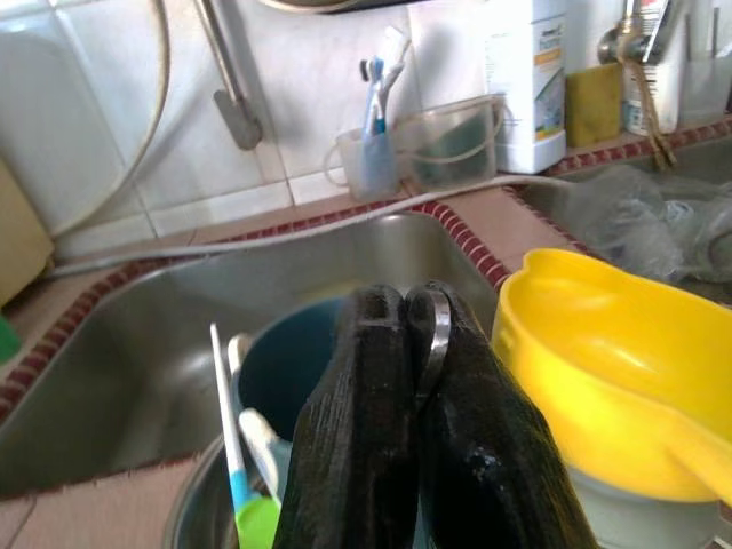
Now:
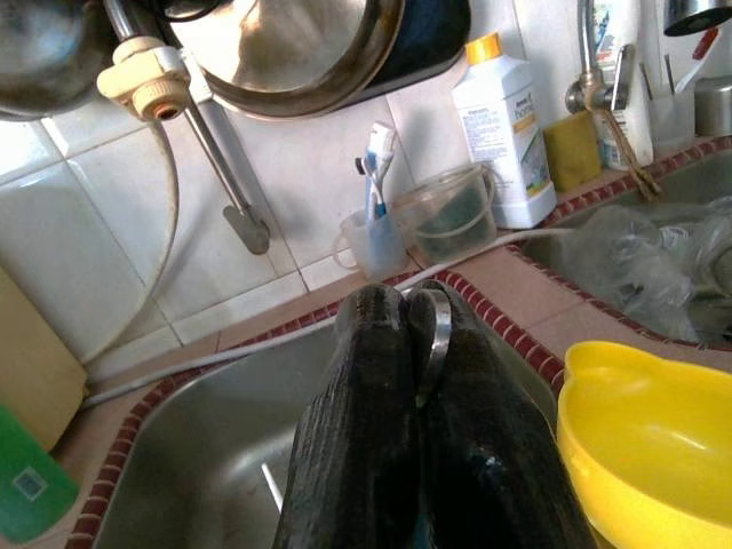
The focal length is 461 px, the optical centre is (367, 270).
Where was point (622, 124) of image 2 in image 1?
[652, 82]
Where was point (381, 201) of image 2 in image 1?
[381, 117]
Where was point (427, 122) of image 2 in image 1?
[446, 45]
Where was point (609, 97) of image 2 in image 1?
[643, 48]
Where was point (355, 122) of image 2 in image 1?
[369, 29]
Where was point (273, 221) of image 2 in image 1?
[268, 122]
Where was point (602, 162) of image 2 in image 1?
[621, 124]
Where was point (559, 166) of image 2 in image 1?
[576, 118]
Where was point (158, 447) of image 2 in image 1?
[113, 326]
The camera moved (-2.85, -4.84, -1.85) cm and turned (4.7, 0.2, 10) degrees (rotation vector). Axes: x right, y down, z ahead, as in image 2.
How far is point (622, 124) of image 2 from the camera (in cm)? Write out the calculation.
Same point in image 1: (652, 82)
Lens distortion: small
With the camera's turn undone = (652, 82) rotated by (-4.7, -0.2, -10) degrees = (608, 81)
Disparity in y = 81 − 124 = -43 px
Pixels from centre = 81 − 270 = -189 px
Depth = (focal length × move down − pixels from centre × move ahead) / disparity = (461 × (-4.84) − (-189) × (-1.85)) / (-43) = (-2231.24 − 349.65) / (-43) = -2580.89 / (-43) = 60.0 cm
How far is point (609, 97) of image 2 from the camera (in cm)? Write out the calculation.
Same point in image 1: (643, 48)
Lens distortion: small
With the camera's turn undone = (643, 48) rotated by (-4.7, -0.2, -10) degrees = (592, 51)
Disparity in y = 51 − 97 = -46 px
Pixels from centre = 51 − 270 = -219 px
Depth = (focal length × move down − pixels from centre × move ahead) / disparity = (461 × (-4.84) − (-219) × (-1.85)) / (-46) = (-2231.24 − 405.15) / (-46) = -2636.39 / (-46) = 57.3 cm
